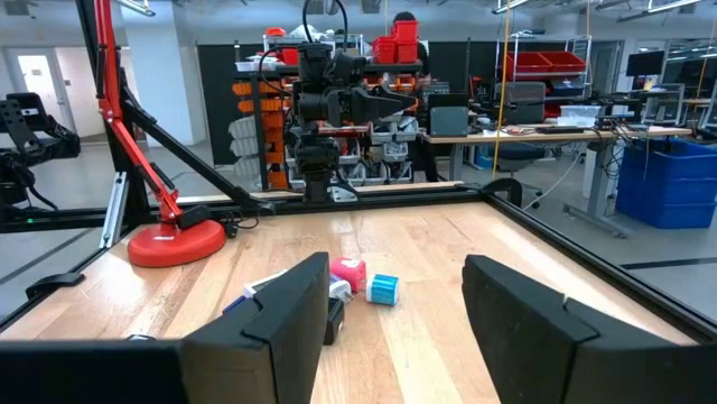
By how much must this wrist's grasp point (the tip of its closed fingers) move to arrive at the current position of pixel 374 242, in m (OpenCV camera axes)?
(0.014, 0.042, 0.497)

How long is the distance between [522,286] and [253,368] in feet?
0.19

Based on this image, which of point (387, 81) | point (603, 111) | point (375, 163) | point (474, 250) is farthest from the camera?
point (603, 111)

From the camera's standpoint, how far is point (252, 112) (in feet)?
8.67

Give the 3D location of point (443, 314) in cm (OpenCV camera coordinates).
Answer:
(9.4, 12.3, 41.2)

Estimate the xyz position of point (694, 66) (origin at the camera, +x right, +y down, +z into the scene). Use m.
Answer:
(4.039, -1.685, 4.373)

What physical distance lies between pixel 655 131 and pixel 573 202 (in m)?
1.03

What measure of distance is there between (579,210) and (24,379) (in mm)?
3655

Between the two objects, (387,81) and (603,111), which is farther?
(603,111)

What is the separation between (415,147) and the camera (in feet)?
8.71

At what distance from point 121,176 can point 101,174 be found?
3778 millimetres

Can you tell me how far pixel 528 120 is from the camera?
3016mm

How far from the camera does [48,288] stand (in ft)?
1.60

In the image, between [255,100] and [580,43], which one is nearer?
[255,100]

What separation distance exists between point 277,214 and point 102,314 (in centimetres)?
36.8

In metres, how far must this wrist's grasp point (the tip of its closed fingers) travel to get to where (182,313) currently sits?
0.40

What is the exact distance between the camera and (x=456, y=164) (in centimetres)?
279.9

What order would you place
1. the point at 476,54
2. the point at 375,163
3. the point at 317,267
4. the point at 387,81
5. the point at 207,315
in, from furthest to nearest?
the point at 476,54 > the point at 375,163 > the point at 387,81 > the point at 207,315 > the point at 317,267

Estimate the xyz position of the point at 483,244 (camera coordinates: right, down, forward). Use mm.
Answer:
(200, 61, 589)

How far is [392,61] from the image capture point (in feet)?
7.62

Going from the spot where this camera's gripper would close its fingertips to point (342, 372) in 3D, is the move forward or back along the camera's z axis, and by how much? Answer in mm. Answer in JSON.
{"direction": "forward", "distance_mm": 222}

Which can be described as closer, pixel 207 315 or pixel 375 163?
pixel 207 315

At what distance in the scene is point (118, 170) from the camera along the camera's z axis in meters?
0.68

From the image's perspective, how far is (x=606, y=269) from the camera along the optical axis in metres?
0.47

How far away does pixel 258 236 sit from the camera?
25.40 inches

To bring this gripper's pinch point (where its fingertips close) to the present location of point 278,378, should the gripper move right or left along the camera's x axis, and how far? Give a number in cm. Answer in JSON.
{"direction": "left", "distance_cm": 2.4}

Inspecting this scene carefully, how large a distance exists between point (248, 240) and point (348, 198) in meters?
0.24
